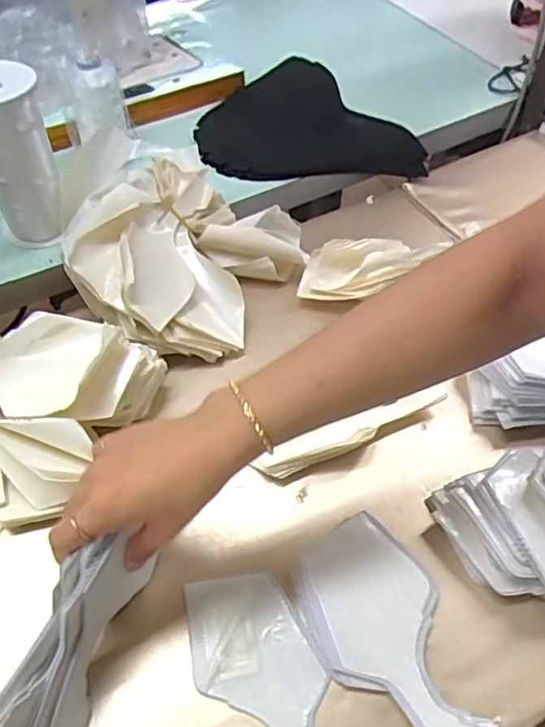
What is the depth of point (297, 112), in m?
0.743
